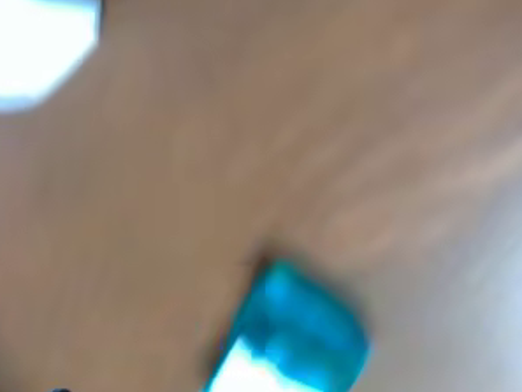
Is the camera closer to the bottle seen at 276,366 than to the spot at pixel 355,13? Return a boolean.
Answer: false
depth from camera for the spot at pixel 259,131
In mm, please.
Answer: 310mm
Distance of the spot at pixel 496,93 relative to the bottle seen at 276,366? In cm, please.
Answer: 18.1cm
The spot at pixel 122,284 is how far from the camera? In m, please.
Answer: 0.414m
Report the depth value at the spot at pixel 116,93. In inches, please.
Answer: 14.0in
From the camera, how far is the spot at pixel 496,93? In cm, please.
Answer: 23.6cm
